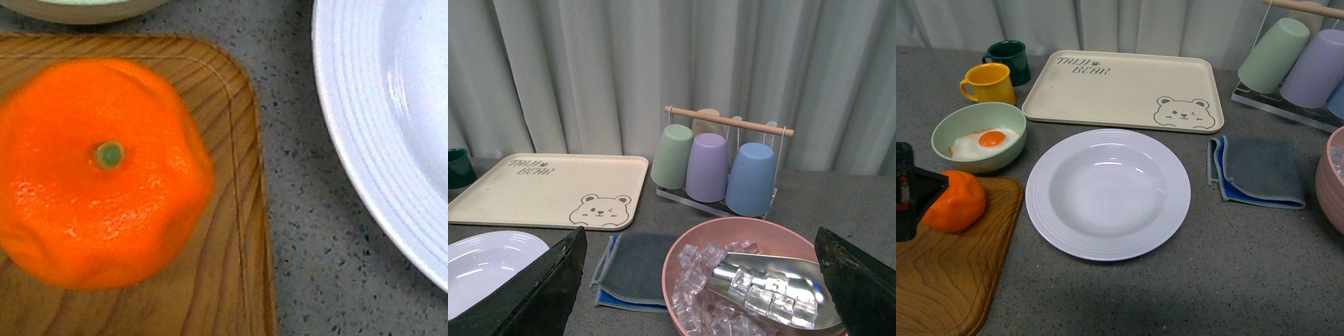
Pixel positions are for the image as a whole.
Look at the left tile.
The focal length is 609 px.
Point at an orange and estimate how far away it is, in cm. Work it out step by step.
Pixel: (96, 172)
Edge pixels: (40, 73), (142, 278)
Size in the image = sqrt((142 - 40)^2 + (278 - 73)^2) = 229 px
Physical size: about 6.9 cm
Depth = focal length * physical size / size in the image = 609 * 6.9 / 229 = 18.3 cm
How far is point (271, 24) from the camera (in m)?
0.268
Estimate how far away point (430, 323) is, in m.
0.240
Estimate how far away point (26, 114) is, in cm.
17.7
